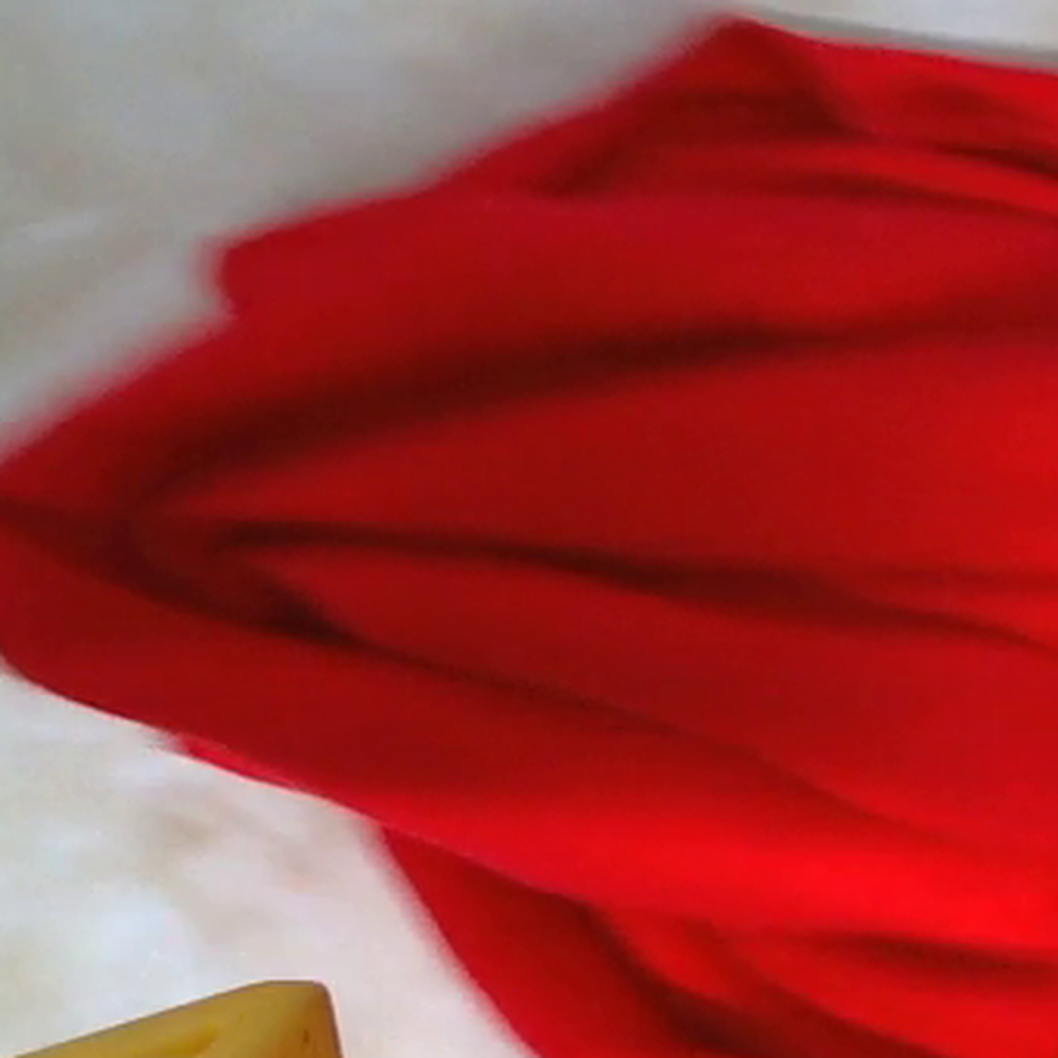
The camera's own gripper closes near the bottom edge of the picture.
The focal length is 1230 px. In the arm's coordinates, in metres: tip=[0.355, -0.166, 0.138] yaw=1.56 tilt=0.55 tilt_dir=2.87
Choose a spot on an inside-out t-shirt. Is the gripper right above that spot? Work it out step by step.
Inside-out t-shirt: pixel (898, 569)
Spot straight below the gripper: (613, 896)
Offset right in the image ≈ 0.041 m
Offset up in the image ≈ 0.045 m
Image right, in the arm's axes = (cos(yaw), sin(yaw)) = (cos(1.56), sin(1.56)) = (0.011, 1.000)
Image up, in the arm's axes = (-sin(yaw), cos(yaw)) = (-1.000, 0.011)
Move = offset right × image right + offset up × image up = 0.041 × (0.011, 1.000) + 0.045 × (-1.000, 0.011) = (-0.045, 0.041) m
Goal = tip + move = (0.355, -0.166) + (-0.045, 0.041) = (0.310, -0.125) m
Distance to move = √((-0.045)² + 0.041²) = 0.061 m
Lined up (within 0.02 m)? 0.061 ≥ 0.02, so no
